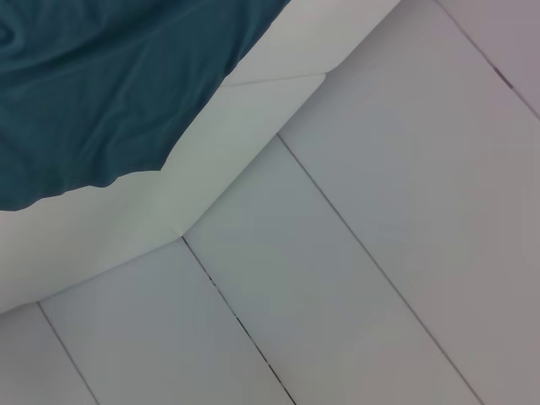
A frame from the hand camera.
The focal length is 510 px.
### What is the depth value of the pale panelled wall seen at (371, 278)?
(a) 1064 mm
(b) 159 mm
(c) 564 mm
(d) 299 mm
(a)

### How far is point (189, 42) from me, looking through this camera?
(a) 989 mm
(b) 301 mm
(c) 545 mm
(c)

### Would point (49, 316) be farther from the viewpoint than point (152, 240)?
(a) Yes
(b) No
(b)

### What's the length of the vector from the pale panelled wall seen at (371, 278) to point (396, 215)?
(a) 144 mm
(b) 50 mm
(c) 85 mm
(a)

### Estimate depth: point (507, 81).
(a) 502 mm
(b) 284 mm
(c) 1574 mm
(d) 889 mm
(d)

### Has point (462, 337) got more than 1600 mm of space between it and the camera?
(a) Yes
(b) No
(b)

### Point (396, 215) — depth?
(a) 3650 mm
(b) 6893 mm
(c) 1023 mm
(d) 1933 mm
(c)

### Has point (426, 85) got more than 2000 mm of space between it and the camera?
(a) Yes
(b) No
(b)

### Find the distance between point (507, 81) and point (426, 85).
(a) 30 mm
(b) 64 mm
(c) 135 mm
(c)

